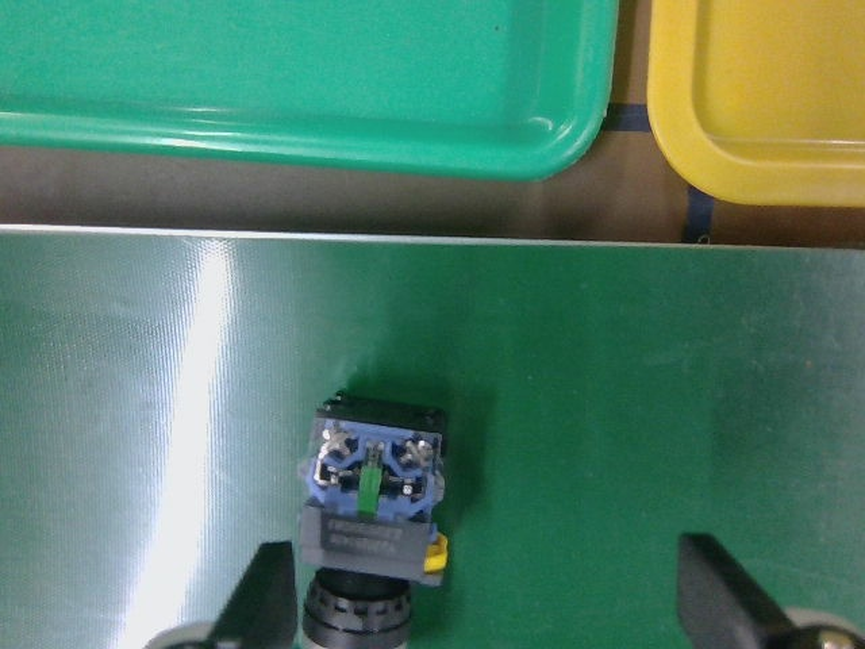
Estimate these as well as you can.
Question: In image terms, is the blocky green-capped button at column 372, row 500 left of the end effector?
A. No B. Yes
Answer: B

